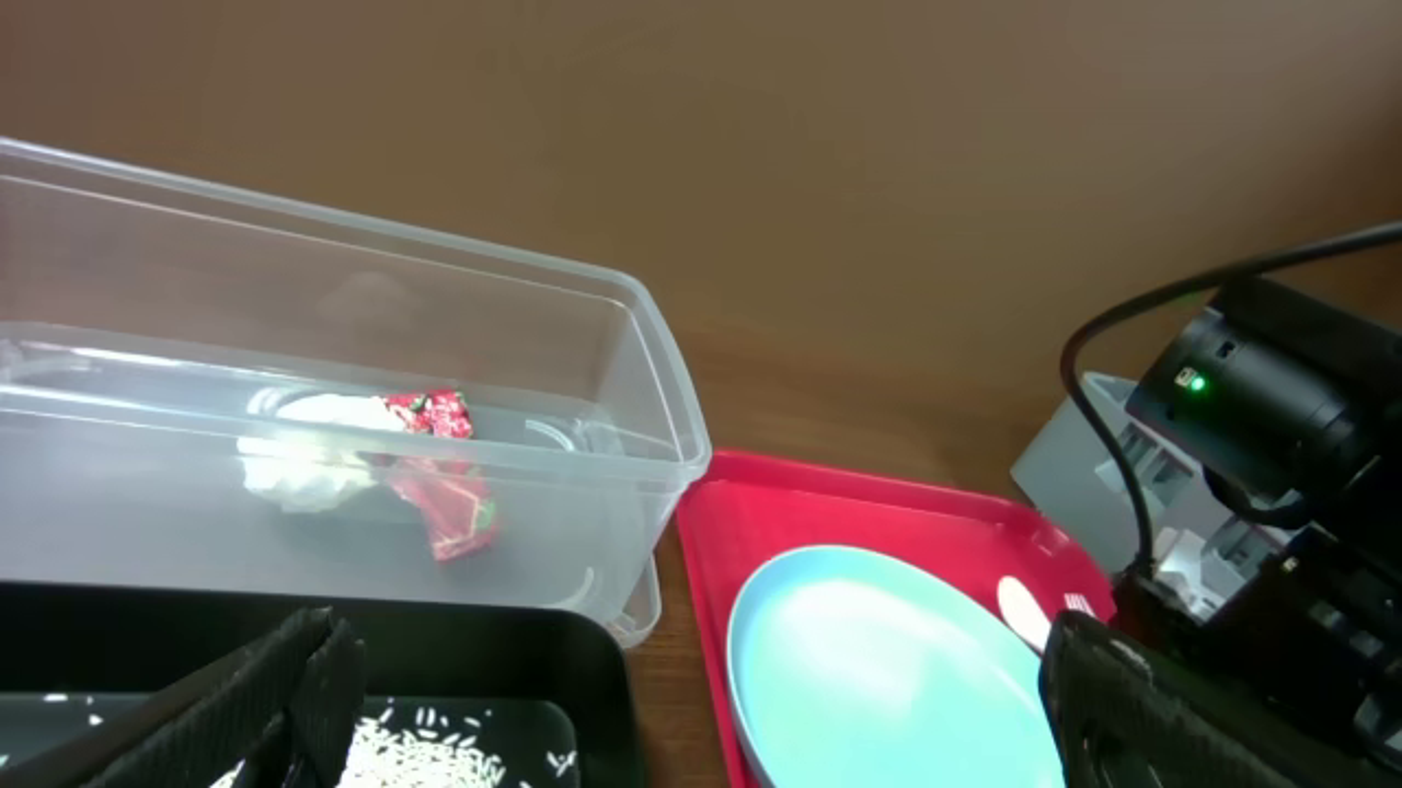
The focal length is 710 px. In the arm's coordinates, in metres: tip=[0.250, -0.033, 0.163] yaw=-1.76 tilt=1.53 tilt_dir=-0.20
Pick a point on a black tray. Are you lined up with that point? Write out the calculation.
Black tray: pixel (104, 644)
Going straight down, the gripper lands: below the image
Offset right in the image ≈ -0.146 m
Offset up in the image ≈ 0.088 m
Image right, in the arm's axes = (cos(yaw), sin(yaw)) = (cos(-1.76), sin(-1.76)) = (-0.188, -0.982)
Image up, in the arm's axes = (-sin(yaw), cos(yaw)) = (0.982, -0.188)
Move = offset right × image right + offset up × image up = -0.146 × (-0.188, -0.982) + 0.088 × (0.982, -0.188) = (0.114, 0.127) m
Target = tip + move = (0.250, -0.033) + (0.114, 0.127) = (0.364, 0.094) m
Distance to move = √(0.114² + 0.127²) = 0.171 m
Lined up (within 0.02 m)? 0.171 ≥ 0.02, so no
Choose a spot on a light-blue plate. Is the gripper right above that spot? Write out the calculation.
Light-blue plate: pixel (883, 675)
Going straight down, the gripper lands: below the image
Offset right in the image ≈ 0.149 m
Offset up in the image ≈ 0.169 m
Image right, in the arm's axes = (cos(yaw), sin(yaw)) = (cos(-1.76), sin(-1.76)) = (-0.188, -0.982)
Image up, in the arm's axes = (-sin(yaw), cos(yaw)) = (0.982, -0.188)
Move = offset right × image right + offset up × image up = 0.149 × (-0.188, -0.982) + 0.169 × (0.982, -0.188) = (0.138, -0.178) m
Target = tip + move = (0.250, -0.033) + (0.138, -0.178) = (0.388, -0.211) m
Distance to move = √(0.138² + (-0.178)²) = 0.225 m
Lined up (within 0.02 m)? 0.225 ≥ 0.02, so no
